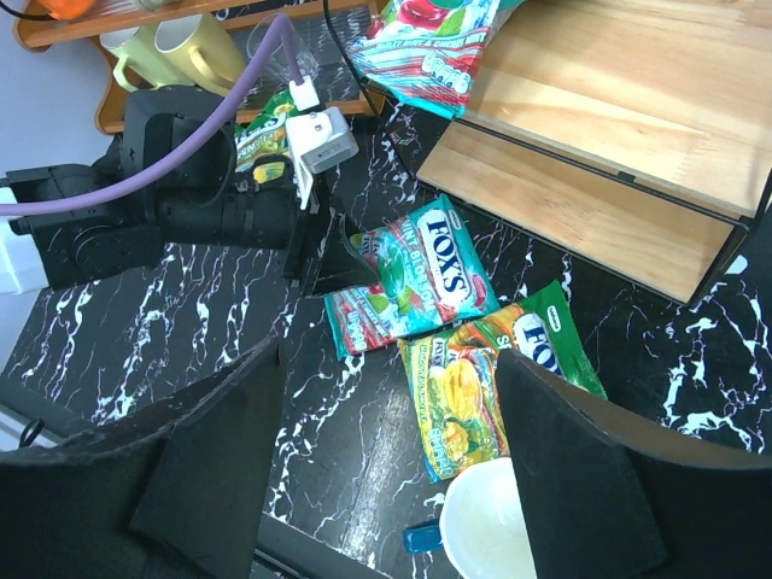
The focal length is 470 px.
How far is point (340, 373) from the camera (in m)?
0.49
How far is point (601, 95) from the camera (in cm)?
29.5
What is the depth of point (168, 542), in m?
0.07
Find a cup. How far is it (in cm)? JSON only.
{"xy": [197, 45], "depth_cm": 56.9}
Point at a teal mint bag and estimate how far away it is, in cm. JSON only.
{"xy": [436, 284], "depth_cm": 45.1}
